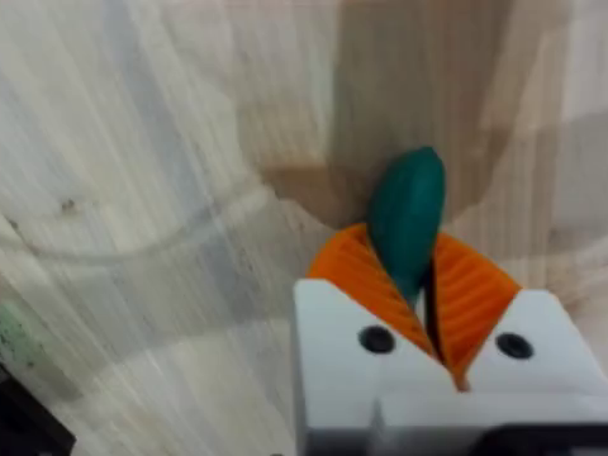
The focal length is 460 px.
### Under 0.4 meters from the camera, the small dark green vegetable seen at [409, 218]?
Yes

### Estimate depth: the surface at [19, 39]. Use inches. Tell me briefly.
The range from the camera to the surface at [19, 39] is 5.9 inches.

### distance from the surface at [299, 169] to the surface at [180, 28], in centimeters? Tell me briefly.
The distance from the surface at [299, 169] to the surface at [180, 28] is 6.7 centimeters.

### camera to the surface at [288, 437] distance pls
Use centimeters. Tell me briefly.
In this image, the depth of the surface at [288, 437] is roughly 29.8 centimeters.

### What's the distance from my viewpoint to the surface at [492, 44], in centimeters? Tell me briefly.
The camera sees the surface at [492, 44] at a depth of 16.6 centimeters.

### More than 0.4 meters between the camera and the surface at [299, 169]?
No

